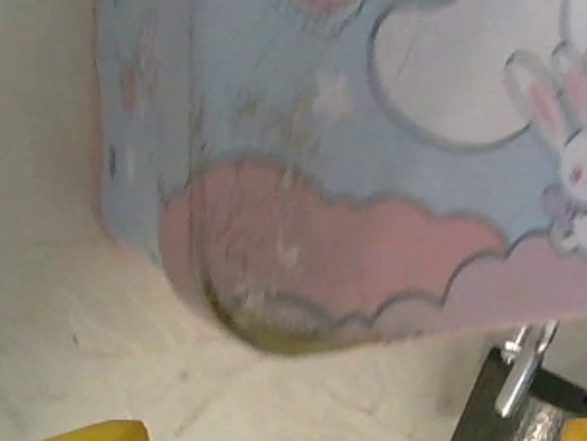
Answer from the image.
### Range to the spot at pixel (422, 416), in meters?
Looks like 0.198 meters.

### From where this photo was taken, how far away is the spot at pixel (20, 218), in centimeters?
I'd say 15.2 centimeters.

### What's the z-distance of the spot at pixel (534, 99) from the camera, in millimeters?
Around 109 millimeters.

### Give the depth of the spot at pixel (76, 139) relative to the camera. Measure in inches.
Approximately 6.1 inches.

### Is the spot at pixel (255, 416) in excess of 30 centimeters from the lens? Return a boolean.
False

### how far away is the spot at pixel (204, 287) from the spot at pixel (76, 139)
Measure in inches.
roughly 3.0 inches

